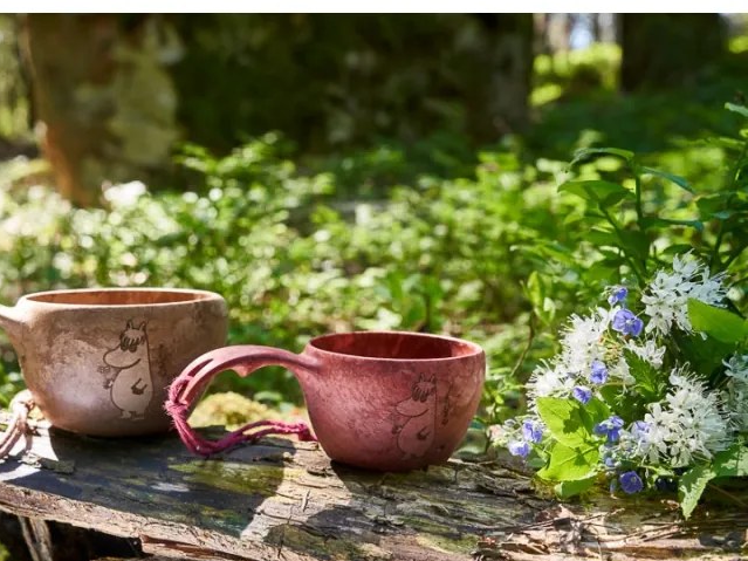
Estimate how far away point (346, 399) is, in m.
0.596
